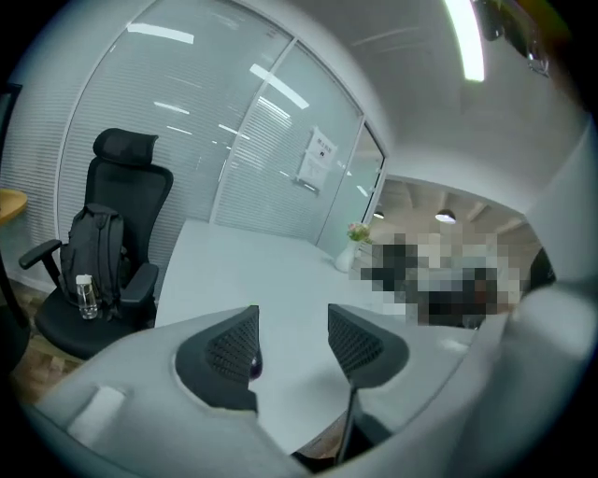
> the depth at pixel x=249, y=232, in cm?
95.1 cm
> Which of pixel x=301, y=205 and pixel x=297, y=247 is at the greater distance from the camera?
pixel x=301, y=205
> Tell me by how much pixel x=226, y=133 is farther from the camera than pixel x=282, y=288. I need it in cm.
24.2 cm
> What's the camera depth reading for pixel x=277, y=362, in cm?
21.0 cm
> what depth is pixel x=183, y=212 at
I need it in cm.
72.2 cm
